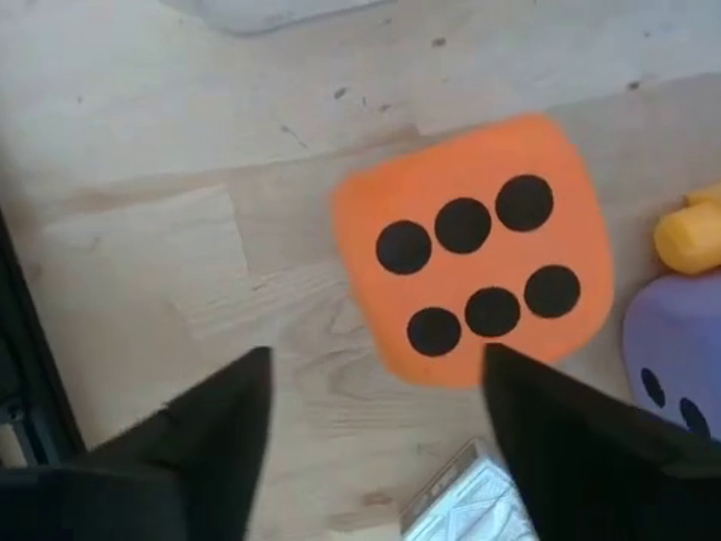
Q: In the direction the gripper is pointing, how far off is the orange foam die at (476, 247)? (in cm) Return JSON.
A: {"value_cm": 4}
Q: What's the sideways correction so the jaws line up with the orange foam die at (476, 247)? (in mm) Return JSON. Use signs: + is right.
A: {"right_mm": 33}
